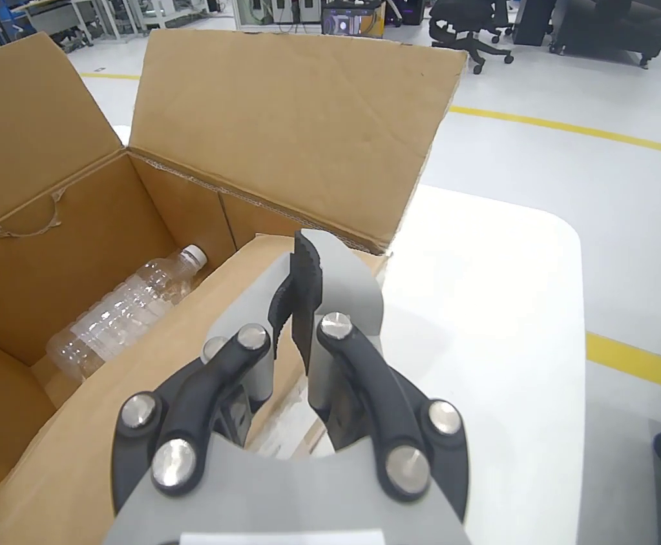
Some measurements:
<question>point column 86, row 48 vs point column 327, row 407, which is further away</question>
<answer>Point column 86, row 48 is more distant.</answer>
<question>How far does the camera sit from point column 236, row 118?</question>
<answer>The camera is 0.8 feet from point column 236, row 118.</answer>
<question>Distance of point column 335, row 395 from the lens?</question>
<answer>Approximately 0.3 feet.</answer>
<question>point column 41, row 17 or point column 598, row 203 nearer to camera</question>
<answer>Point column 598, row 203 is closest.</answer>
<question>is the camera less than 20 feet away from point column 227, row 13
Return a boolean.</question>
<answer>True</answer>
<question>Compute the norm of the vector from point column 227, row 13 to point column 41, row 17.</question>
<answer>That's roughly 8.3 feet.</answer>
